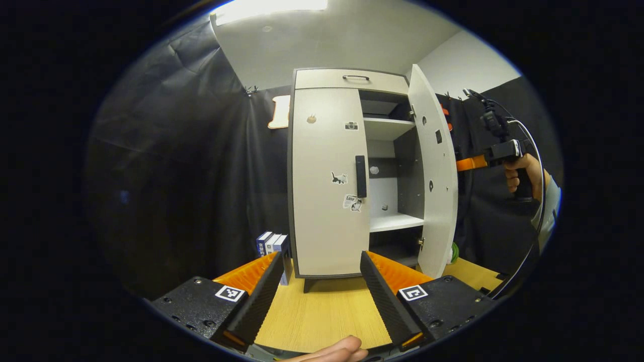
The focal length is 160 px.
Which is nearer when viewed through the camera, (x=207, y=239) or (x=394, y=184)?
(x=207, y=239)

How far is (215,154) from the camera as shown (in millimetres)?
642

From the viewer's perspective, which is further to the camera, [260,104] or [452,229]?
[260,104]

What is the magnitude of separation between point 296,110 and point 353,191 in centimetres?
38.3

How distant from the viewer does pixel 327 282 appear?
1.997 ft

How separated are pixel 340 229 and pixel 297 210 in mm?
158

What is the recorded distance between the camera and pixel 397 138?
2.441ft

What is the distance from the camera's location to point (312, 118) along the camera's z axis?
20.47 inches

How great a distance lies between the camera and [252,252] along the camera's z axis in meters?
0.90

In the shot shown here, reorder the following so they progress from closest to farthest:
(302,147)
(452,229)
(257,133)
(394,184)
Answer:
1. (452,229)
2. (302,147)
3. (394,184)
4. (257,133)

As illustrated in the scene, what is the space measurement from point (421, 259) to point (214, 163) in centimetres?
103.7

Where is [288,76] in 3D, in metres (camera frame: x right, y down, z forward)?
(-0.273, -1.000, 1.023)

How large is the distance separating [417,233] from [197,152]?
39.14 inches

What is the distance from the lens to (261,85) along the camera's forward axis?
1.03m

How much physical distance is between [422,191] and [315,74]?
0.72m

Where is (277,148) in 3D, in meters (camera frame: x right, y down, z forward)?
(-0.285, -0.257, 0.996)

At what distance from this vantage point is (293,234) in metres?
0.51

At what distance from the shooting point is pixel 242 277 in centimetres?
8.7

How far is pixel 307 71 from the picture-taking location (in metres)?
0.55

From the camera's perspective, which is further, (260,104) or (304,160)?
(260,104)

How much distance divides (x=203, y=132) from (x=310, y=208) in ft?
1.89

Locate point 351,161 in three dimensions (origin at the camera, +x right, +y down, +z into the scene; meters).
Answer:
(0.099, -0.080, 0.511)

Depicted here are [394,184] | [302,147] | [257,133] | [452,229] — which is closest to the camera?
[452,229]
